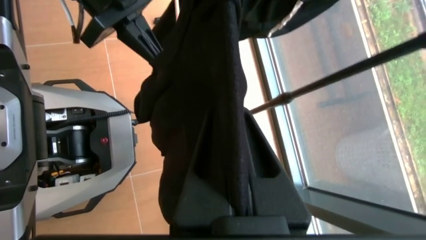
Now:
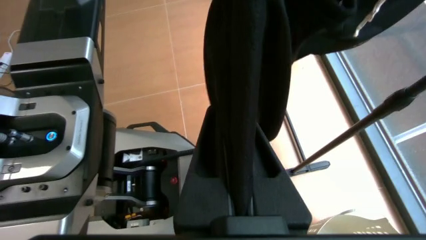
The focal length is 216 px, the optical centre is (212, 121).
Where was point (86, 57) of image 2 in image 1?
[6, 42]
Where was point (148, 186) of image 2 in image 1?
[76, 145]
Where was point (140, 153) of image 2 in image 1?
[64, 112]
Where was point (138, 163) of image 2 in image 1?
[62, 122]
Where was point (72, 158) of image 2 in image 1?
[10, 153]
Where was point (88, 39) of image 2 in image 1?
[4, 20]
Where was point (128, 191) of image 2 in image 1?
[55, 153]
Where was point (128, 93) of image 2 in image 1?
[38, 37]
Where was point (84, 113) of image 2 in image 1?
[14, 106]
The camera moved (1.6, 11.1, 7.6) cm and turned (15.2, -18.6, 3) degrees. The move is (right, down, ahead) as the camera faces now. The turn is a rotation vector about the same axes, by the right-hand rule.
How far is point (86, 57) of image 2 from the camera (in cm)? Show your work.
Match in image 1: (6, 42)
Lens distortion: small
Without the rotation = (6, 42) rotated by (-15.2, 18.6, -3) degrees = (115, 119)
Shift in y = 119 - 57 = 62 px
Pixels from centre = 119 - 121 = -2 px
Depth = (focal length * move down - pixels from centre * move ahead) / shift = (216 * 11.1 - (-2) * 7.6) / 62 = (2397.6 - (-15.2)) / 62 = 2412.8 / 62 = 38.9 cm
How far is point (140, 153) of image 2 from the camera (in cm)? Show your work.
Match in image 1: (64, 112)
Lens distortion: small
Without the rotation = (64, 112) rotated by (-15.2, 18.6, -3) degrees = (150, 173)
Shift in y = 173 - 153 = 20 px
Pixels from centre = 173 - 121 = 52 px
Depth = (focal length * move down - pixels from centre * move ahead) / shift = (216 * 11.1 - 52 * 7.6) / 20 = (2397.6 - 395.2) / 20 = 2002.4 / 20 = 100.1 cm
